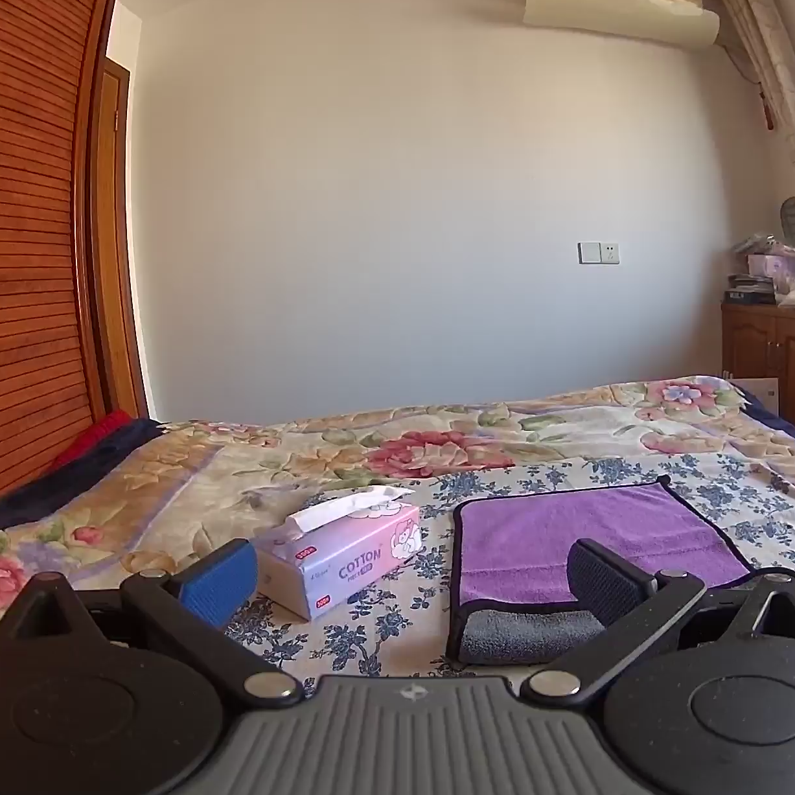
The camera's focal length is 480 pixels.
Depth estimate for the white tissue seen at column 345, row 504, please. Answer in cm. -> Looks like 41.4 cm.
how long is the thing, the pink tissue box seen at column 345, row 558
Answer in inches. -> That's around 6.7 in.
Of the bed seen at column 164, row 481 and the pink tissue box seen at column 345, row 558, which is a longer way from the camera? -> That's the bed.
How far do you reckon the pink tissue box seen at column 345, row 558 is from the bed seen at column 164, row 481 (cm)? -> I'd say 47.1 cm.
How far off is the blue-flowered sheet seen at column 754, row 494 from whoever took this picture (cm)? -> About 51.6 cm.
